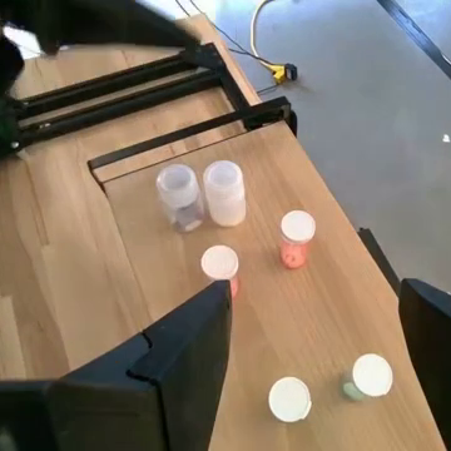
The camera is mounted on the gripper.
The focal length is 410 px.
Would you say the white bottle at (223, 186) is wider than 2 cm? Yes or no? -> yes
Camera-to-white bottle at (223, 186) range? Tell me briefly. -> The depth is 33.7 cm.
